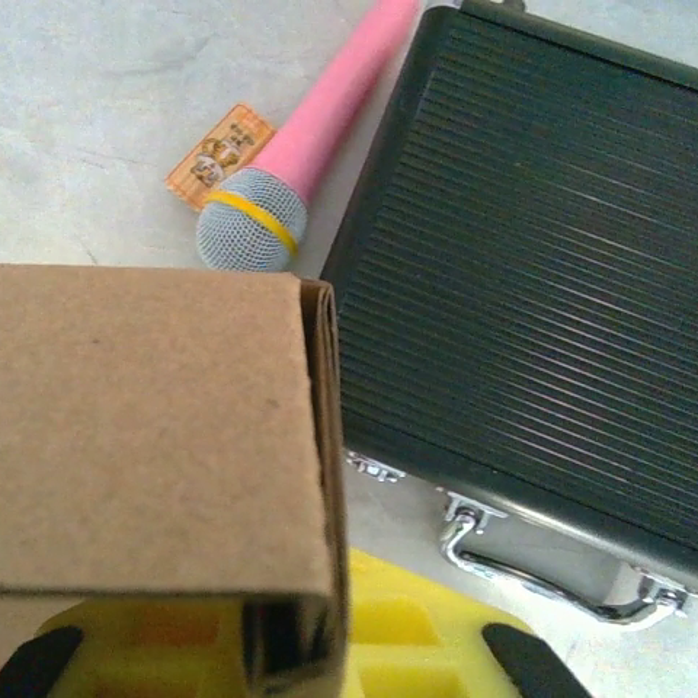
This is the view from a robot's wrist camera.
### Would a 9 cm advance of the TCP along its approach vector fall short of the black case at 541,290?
yes

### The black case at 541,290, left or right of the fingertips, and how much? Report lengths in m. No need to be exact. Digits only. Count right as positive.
0.11

